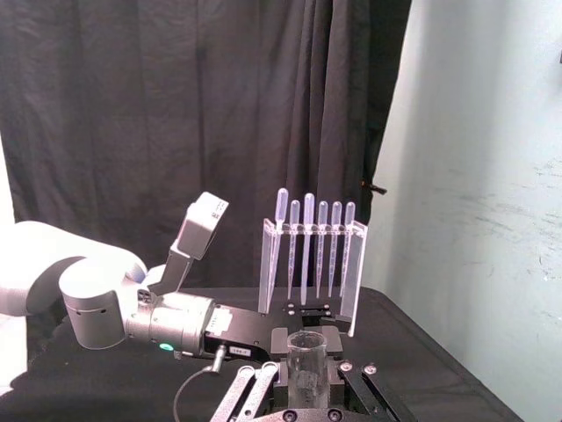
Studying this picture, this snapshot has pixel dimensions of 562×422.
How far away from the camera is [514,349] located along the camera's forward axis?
2.461 feet

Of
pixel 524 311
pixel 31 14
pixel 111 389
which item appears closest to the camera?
pixel 111 389

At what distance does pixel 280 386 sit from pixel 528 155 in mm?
817

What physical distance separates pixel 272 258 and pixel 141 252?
2.740ft

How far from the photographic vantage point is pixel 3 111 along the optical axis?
1.11 m

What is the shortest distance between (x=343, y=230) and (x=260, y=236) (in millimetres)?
684

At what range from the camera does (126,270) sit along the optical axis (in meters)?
0.36

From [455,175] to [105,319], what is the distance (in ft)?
3.05

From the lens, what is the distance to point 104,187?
1172 mm

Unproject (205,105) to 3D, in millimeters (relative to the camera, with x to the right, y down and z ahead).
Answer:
(-263, -369, 1141)

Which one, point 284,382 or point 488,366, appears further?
point 488,366

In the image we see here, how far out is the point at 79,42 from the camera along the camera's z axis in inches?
42.76

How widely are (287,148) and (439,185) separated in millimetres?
476

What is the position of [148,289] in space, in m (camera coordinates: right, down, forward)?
(-0.129, 0.069, 0.326)

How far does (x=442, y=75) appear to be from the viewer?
40.74 inches

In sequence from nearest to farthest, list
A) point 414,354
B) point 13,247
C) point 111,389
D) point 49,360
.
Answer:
point 13,247 < point 111,389 < point 49,360 < point 414,354

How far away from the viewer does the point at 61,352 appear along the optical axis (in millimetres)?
490

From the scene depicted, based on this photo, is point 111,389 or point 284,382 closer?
point 284,382

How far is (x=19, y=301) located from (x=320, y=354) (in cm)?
33.1

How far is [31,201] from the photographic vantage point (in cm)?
116.8

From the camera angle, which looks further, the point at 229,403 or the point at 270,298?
the point at 270,298

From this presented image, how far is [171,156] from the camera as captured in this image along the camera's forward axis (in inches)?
45.85

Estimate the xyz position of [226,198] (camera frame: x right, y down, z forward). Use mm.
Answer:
(-200, -64, 1203)
